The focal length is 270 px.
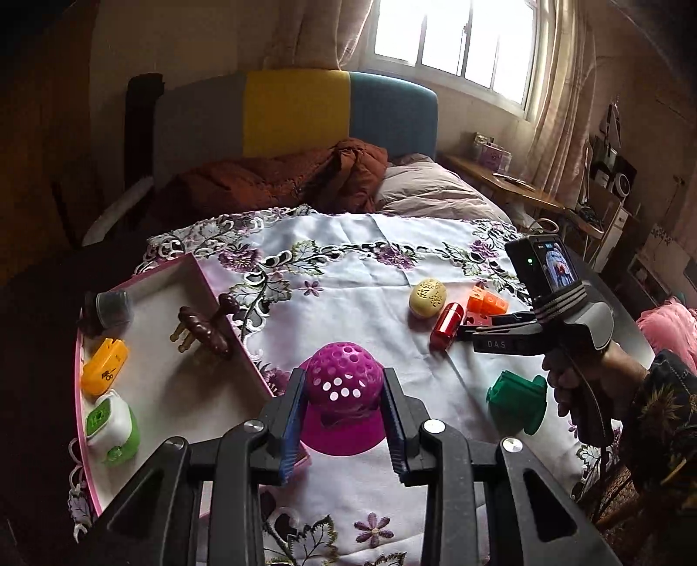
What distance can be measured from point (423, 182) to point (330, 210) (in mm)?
282

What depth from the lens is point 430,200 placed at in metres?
0.643

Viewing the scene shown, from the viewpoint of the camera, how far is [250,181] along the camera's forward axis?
0.673 m

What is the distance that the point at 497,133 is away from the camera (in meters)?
1.152

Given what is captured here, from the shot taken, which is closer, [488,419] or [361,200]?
[488,419]

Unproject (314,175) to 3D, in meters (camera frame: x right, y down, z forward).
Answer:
(-0.077, -0.354, 0.675)

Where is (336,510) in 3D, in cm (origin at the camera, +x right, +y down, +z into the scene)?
(-0.5, 15.2, 15.5)

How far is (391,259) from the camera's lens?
1.310 ft

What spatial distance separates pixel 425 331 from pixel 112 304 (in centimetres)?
37.5

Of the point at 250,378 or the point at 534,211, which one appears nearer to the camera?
the point at 250,378

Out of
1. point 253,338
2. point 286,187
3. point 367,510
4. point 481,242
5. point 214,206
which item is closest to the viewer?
point 367,510

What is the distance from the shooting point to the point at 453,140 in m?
1.167

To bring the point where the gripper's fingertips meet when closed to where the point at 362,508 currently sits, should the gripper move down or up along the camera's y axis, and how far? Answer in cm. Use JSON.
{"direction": "down", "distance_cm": 11.7}

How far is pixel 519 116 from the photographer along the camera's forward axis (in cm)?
108.2

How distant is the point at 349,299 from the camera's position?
0.324 meters

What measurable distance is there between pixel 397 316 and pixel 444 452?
25.3cm

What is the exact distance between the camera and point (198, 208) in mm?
592

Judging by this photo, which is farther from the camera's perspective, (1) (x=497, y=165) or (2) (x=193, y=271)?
(1) (x=497, y=165)

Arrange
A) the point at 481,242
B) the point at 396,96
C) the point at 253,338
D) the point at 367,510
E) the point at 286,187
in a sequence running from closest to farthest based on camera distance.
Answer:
the point at 367,510 → the point at 253,338 → the point at 481,242 → the point at 286,187 → the point at 396,96

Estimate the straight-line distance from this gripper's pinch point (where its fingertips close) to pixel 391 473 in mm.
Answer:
117

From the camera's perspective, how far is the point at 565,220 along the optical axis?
4.056 feet

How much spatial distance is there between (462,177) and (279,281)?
1.089 m

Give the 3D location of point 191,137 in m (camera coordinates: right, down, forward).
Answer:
(-0.548, -0.604, 0.718)

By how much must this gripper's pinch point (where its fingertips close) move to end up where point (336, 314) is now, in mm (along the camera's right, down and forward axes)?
(-6, -23, 173)

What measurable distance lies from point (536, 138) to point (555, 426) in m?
1.714

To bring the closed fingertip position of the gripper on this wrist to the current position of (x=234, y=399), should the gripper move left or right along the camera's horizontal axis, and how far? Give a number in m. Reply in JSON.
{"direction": "left", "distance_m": 0.095}

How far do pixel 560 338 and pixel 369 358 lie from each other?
17.1cm
